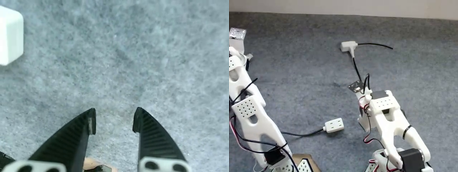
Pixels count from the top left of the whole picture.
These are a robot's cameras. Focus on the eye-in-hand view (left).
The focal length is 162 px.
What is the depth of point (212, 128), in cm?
14.5
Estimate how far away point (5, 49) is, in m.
0.096
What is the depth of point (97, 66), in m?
0.119
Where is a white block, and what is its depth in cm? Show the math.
Position in the image: (10, 36)
Edge pixels: (12, 9), (12, 61)
Apparent size = 61 - 9 = 52 px
Physical size: about 3.2 cm
Distance from the camera = focal length * physical size / apparent size = 162 * 3.2 / 52 = 10.0 cm
